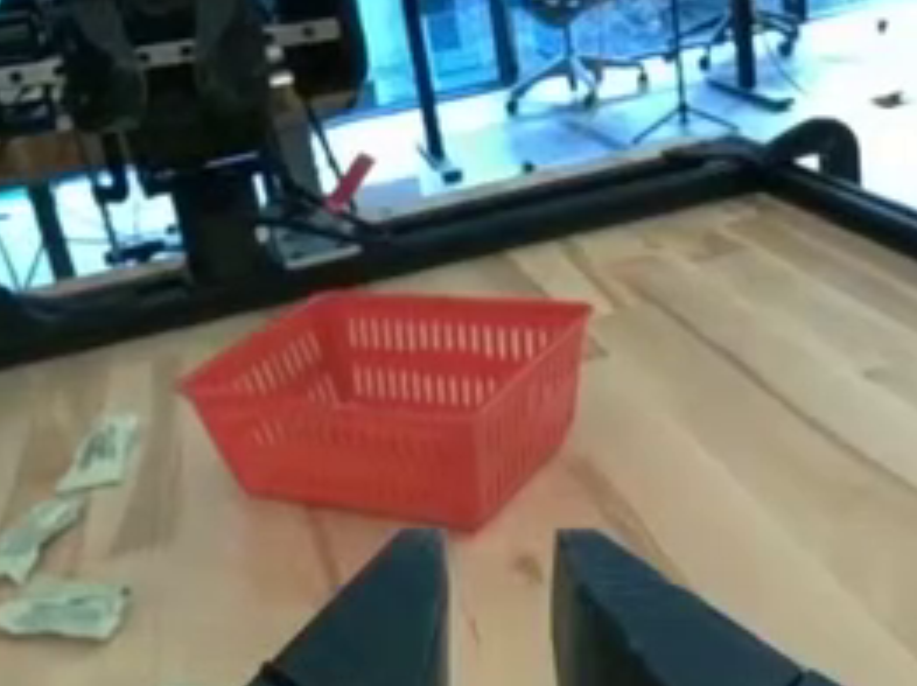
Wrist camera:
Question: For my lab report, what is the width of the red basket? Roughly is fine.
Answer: That'd be about 16 cm.

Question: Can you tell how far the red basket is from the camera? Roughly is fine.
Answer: I'd say 43 cm.

